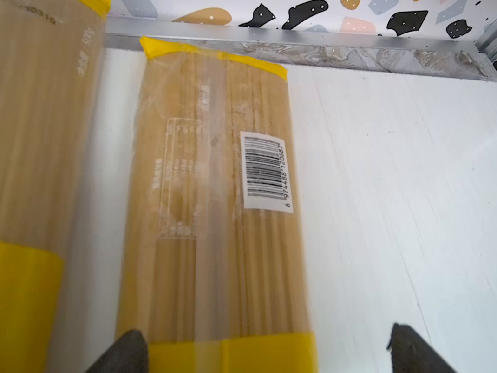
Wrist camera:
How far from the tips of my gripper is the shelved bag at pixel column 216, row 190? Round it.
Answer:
7 centimetres
